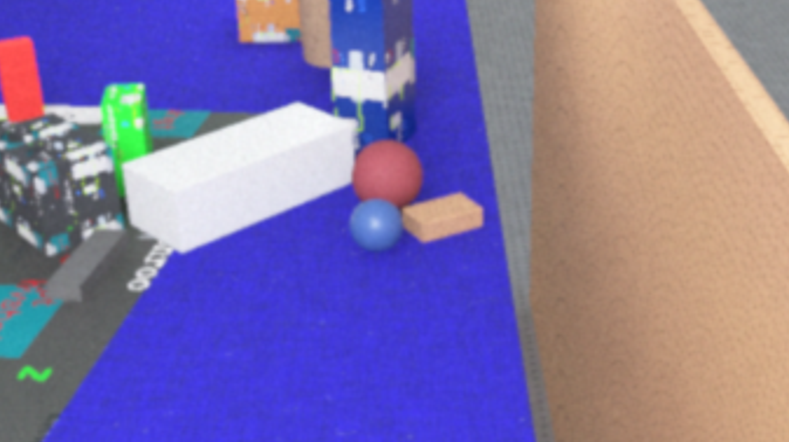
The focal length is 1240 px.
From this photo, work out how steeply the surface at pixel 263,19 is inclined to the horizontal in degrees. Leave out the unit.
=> 90
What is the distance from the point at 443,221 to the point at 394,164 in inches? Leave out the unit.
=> 2.3
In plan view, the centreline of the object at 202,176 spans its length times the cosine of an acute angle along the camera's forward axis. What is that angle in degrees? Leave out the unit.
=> 48
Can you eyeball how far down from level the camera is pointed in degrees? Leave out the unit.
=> 27
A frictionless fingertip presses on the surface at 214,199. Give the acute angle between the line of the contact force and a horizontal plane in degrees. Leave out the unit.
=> 0
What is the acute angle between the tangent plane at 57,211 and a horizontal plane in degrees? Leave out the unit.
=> 90
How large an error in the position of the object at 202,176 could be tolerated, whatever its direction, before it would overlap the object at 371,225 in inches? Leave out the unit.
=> 3.2
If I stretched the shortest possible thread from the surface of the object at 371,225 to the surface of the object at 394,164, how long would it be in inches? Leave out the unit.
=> 0.8
